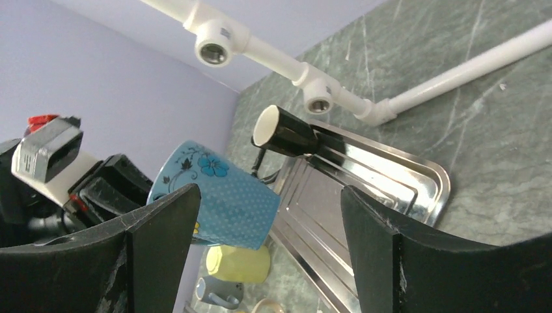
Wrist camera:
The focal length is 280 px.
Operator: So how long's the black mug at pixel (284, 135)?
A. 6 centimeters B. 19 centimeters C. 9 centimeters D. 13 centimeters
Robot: D. 13 centimeters
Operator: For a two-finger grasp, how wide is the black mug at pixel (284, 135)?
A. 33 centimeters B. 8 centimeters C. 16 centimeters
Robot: B. 8 centimeters
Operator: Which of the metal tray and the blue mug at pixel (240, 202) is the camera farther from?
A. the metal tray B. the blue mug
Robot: A. the metal tray
